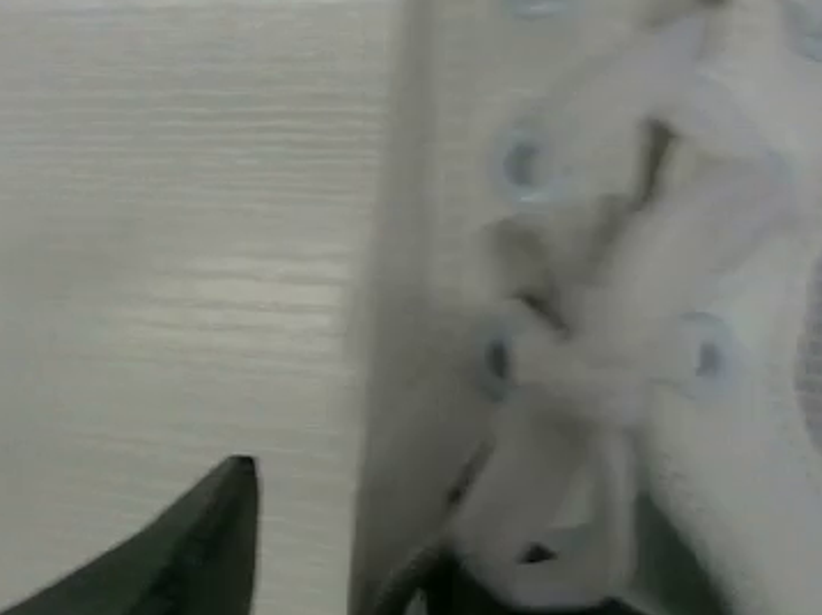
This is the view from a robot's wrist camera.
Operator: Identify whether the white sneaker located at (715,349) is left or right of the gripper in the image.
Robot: right
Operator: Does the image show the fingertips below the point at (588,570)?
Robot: no
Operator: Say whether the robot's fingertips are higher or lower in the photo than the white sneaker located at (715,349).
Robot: lower
